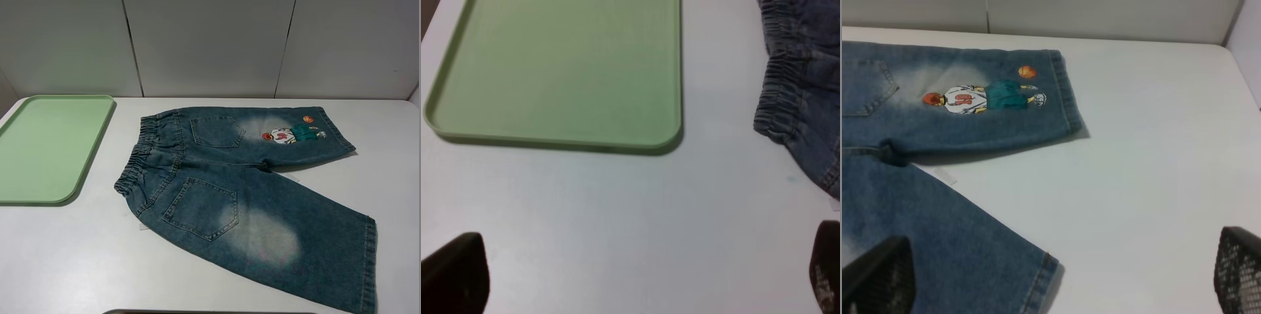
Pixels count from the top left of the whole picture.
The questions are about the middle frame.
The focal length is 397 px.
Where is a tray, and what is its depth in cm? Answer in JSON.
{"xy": [559, 72], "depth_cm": 44.7}
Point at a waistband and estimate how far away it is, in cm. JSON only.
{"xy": [794, 98], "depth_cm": 42.8}
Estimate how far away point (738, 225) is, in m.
0.37
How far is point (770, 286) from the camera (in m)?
0.34
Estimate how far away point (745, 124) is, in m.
0.43
